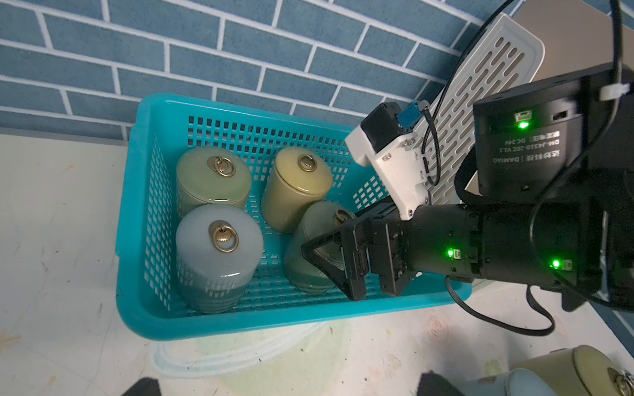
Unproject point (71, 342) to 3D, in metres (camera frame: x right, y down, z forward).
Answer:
(-0.225, 0.123, 0.215)

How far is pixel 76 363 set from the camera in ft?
0.68

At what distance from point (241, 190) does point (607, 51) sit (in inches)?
15.60

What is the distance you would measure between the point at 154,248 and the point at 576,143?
0.29m

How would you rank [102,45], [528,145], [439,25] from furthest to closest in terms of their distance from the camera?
[439,25]
[102,45]
[528,145]

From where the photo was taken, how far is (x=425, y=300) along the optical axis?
279 millimetres

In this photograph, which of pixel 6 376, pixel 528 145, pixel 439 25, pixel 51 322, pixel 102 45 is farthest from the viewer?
pixel 439 25

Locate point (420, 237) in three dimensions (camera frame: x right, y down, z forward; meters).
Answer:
(0.078, 0.030, 0.217)

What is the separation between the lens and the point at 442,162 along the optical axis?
0.46m

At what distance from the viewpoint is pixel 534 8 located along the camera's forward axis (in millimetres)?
370

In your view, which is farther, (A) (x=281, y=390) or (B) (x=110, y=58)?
(B) (x=110, y=58)

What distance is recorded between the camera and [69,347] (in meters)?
0.21

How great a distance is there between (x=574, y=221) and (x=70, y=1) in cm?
45.7

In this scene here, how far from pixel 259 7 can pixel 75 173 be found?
0.30 m

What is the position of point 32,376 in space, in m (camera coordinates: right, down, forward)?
(-0.240, 0.140, 0.191)

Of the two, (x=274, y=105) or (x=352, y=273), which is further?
(x=274, y=105)

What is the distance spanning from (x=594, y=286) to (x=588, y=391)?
0.931 ft

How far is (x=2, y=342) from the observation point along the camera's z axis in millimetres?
195

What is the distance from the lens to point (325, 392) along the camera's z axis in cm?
28.0

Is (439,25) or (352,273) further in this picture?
(439,25)

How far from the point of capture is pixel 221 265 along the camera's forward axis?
223mm

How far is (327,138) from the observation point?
41.9 cm

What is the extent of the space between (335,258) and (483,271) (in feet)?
0.43
